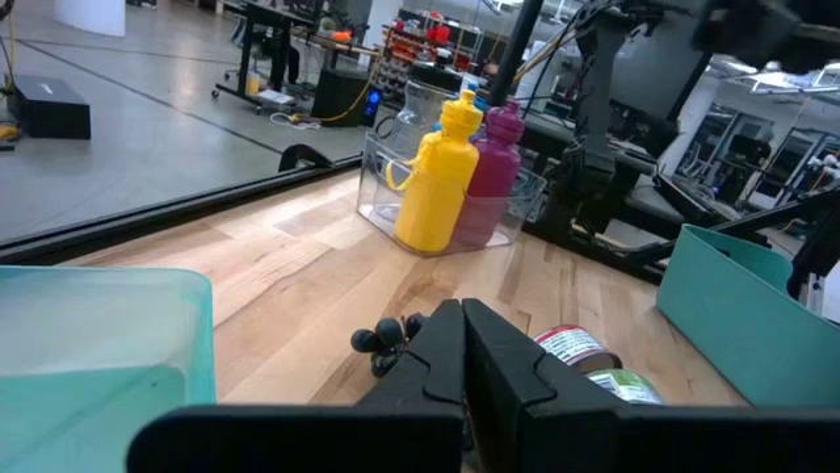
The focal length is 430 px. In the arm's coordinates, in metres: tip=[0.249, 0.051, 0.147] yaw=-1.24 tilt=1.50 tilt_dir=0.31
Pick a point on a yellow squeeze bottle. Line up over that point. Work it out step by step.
Yellow squeeze bottle: pixel (436, 184)
Spot straight below the gripper: below the picture
Offset right in the picture ≈ 0.024 m
Offset up in the picture ≈ 0.386 m
Picture right, in the arm's axes = (cos(yaw), sin(yaw)) = (cos(-1.24), sin(-1.24)) = (0.325, -0.946)
Picture up, in the arm's axes = (-sin(yaw), cos(yaw)) = (0.946, 0.325)
Move = offset right × picture right + offset up × picture up = 0.024 × (0.325, -0.946) + 0.386 × (0.946, 0.325) = (0.373, 0.103) m
Goal = tip + move = (0.249, 0.051) + (0.373, 0.103) = (0.622, 0.154) m
Distance to move = √(0.373² + 0.103²) = 0.387 m
Lined up before the move (within 0.02 m)? 0.387 ≥ 0.02, so no
